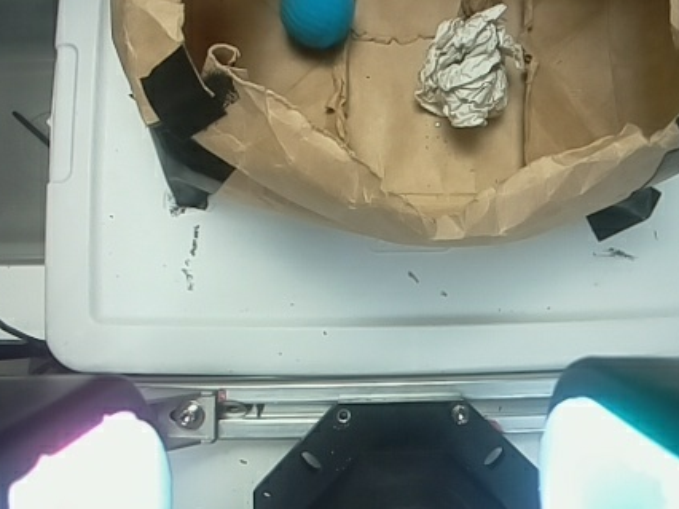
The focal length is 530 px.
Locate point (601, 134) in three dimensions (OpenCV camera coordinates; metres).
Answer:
(0.147, -0.067, 0.289)

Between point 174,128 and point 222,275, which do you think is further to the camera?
point 222,275

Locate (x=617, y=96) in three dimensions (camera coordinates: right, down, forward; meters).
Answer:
(0.158, -0.089, 0.290)

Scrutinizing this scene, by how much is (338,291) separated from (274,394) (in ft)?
0.217

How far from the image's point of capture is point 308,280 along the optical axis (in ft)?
0.956

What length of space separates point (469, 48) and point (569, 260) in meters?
0.128

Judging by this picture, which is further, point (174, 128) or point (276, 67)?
point (276, 67)

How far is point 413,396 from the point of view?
286mm

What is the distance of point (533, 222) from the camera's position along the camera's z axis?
0.185 m

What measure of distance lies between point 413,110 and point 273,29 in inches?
3.70

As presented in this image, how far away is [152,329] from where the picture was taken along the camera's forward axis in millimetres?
292

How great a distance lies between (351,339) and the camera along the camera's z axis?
29.0 cm

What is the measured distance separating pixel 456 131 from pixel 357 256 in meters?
0.090

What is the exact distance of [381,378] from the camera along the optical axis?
29.0 centimetres

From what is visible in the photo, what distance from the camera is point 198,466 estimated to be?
29.2 cm

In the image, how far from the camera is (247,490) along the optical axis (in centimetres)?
29.1

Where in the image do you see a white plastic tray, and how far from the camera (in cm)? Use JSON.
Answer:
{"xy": [407, 294], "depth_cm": 29.0}
